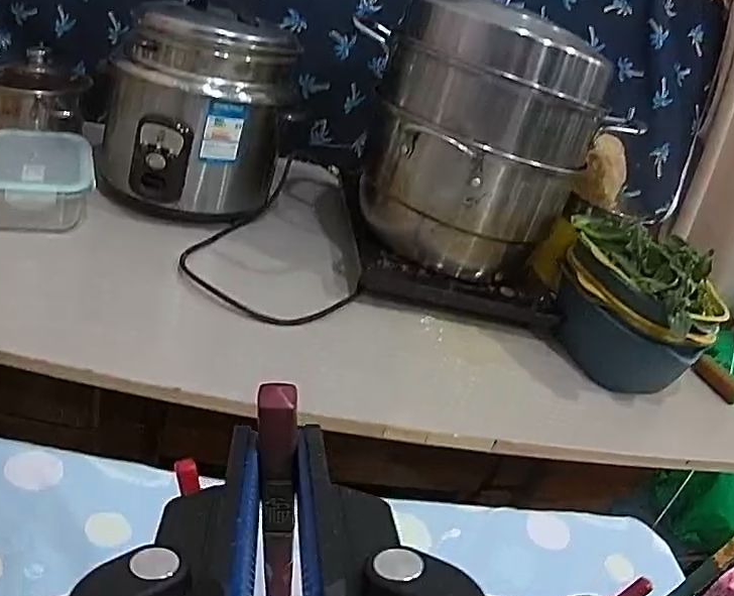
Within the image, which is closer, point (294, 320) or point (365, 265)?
point (294, 320)

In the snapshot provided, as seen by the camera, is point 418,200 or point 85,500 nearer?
point 85,500

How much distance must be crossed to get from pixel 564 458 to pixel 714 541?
1.690 ft

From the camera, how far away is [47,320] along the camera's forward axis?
0.524 meters

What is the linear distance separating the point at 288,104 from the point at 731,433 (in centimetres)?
75.0

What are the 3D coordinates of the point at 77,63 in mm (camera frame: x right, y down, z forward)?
(-488, -406, 925)

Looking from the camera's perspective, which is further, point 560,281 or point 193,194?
point 560,281

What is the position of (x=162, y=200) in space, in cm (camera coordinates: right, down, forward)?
(-24.8, -12.0, 72.2)

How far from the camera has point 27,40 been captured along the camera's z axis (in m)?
0.886

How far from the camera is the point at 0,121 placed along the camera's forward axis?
2.525 ft

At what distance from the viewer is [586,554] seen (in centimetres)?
52.3

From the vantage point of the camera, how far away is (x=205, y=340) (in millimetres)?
579

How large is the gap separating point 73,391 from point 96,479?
189 mm

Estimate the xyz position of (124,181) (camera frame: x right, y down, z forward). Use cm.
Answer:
(-29.8, -14.5, 71.6)

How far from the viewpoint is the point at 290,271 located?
2.447 ft

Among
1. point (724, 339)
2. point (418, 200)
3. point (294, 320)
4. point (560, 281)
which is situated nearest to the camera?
point (294, 320)

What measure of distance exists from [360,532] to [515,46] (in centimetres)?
63.0

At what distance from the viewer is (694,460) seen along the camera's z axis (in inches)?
26.07

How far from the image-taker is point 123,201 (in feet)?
2.527

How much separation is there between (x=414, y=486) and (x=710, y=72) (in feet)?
2.910

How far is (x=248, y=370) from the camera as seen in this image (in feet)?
1.841

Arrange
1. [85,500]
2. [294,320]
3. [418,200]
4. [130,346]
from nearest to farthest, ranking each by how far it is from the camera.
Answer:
[85,500] < [130,346] < [294,320] < [418,200]

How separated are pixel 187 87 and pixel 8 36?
497 millimetres
